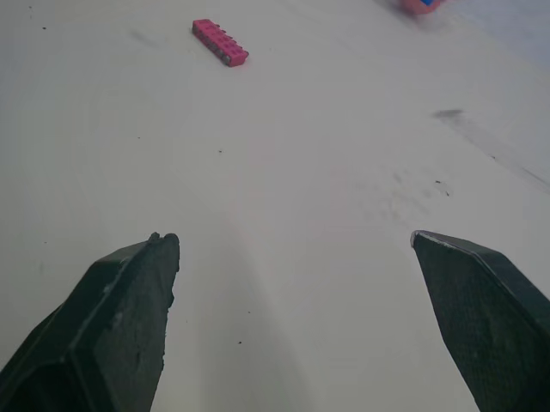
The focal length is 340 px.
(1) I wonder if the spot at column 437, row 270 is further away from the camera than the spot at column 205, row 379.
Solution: no
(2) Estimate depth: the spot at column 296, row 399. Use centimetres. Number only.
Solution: 12.5
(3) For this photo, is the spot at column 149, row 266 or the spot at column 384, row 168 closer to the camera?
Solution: spot at column 149, row 266
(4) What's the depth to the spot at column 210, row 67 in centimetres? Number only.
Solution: 23.2
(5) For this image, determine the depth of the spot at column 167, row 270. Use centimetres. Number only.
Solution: 9.1
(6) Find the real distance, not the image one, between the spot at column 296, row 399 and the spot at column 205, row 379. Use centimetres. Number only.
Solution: 3.5
